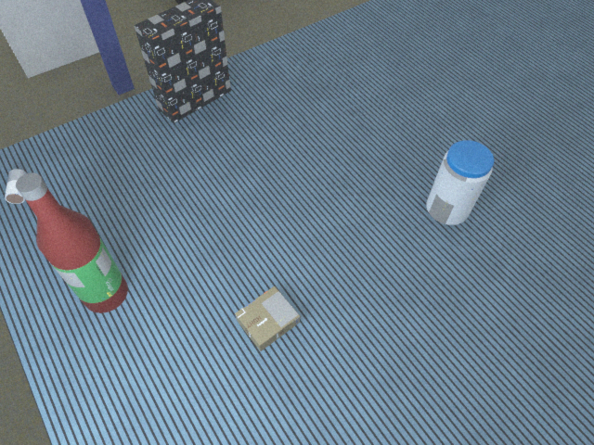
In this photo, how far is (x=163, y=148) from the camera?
1.026 metres

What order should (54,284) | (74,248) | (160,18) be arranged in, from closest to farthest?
(74,248) → (54,284) → (160,18)

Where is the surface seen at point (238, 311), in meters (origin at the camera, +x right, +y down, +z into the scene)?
(-0.094, 0.144, 0.792)

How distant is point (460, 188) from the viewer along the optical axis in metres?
0.833

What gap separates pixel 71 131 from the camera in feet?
3.446

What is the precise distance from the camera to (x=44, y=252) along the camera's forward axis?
664 millimetres

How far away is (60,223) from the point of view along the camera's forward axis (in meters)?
0.641

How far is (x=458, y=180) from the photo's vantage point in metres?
0.820

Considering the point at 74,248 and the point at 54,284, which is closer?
the point at 74,248

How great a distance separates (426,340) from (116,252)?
0.561 metres

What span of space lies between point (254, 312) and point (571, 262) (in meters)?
0.576

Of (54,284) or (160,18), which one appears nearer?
(54,284)

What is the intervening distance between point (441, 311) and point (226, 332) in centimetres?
36.1

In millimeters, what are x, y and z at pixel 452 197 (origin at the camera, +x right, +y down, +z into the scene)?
(272, -45, 857)

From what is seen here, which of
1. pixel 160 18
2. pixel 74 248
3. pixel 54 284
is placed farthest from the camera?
pixel 160 18

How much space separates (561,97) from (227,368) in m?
0.957

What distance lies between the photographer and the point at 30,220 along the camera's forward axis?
919 mm

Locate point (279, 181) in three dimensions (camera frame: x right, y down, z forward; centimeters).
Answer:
(-3.4, -8.3, 98.1)

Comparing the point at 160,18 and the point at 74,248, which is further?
the point at 160,18

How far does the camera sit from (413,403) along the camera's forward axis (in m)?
0.742

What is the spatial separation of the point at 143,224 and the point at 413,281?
50.6 centimetres

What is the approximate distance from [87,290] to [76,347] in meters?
0.108

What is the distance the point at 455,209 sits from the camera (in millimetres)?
882
